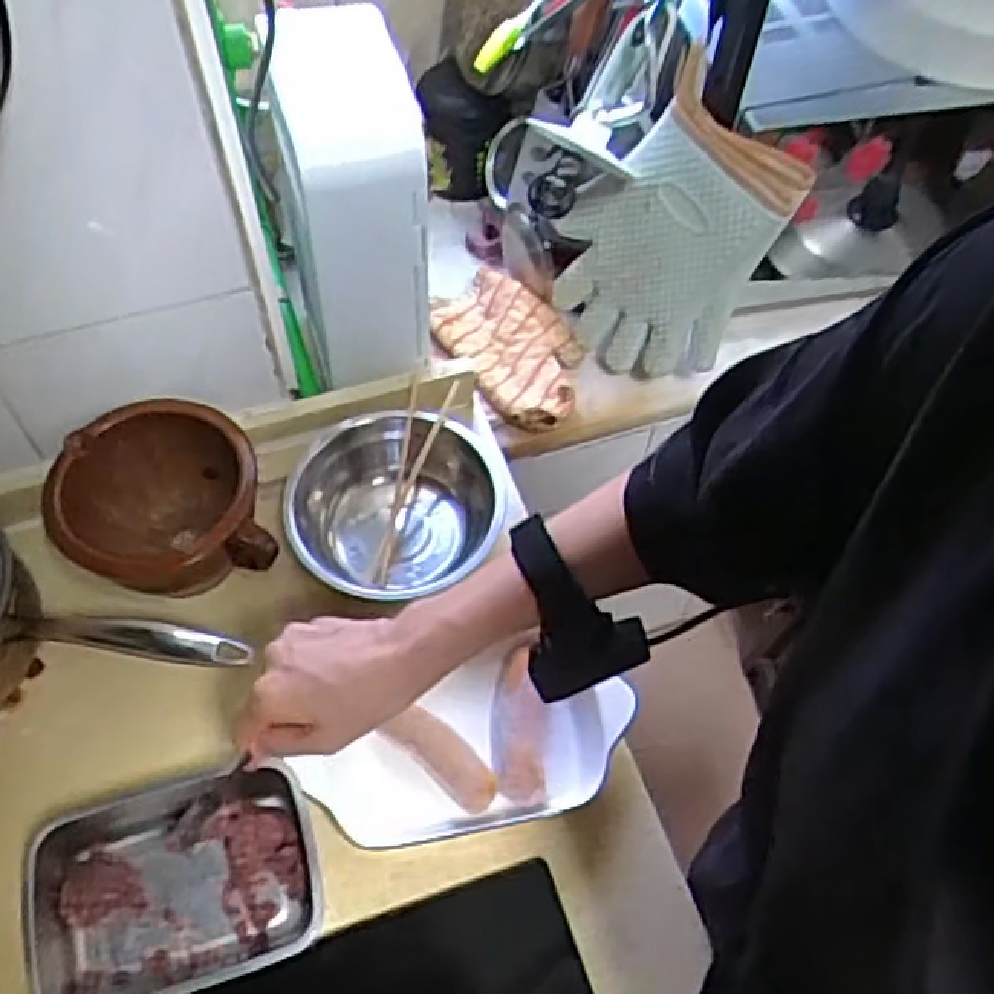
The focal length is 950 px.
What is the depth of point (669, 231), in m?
0.85
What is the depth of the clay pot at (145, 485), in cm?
75.0
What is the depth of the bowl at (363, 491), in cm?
80.0
